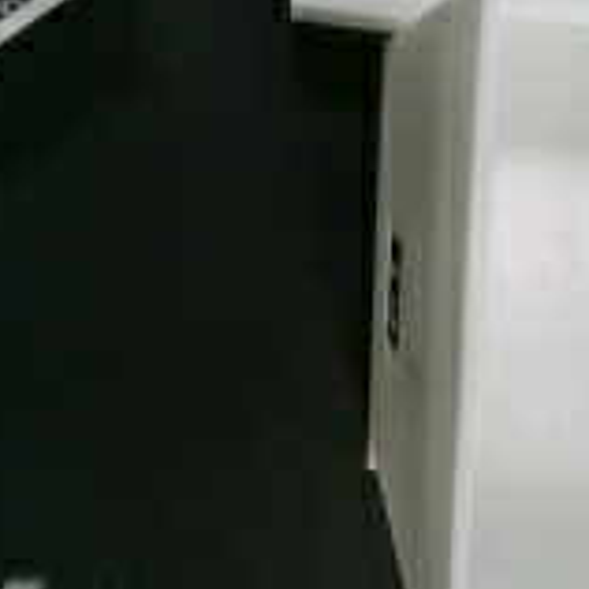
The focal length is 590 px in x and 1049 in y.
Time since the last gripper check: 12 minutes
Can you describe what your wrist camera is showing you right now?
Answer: I see a close, somewhat blurry view of a large pale, box-like object with a dark marking on its side. Beside it is a wide, nearly black area, and bits of other light-coloured things show at the edges of the view.
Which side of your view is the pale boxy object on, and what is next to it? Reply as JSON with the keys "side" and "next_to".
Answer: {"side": "right", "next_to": "dark, nearly black area"}
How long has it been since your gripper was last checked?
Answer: My gripper was last checked 12 minutes ago.
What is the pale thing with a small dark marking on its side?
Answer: It is a whitish, box-like object with flat sides, though I can't tell exactly what it is for.
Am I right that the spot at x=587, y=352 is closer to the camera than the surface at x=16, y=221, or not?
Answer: Yes
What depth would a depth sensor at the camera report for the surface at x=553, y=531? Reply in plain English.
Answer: 5.8 inches from the camera.
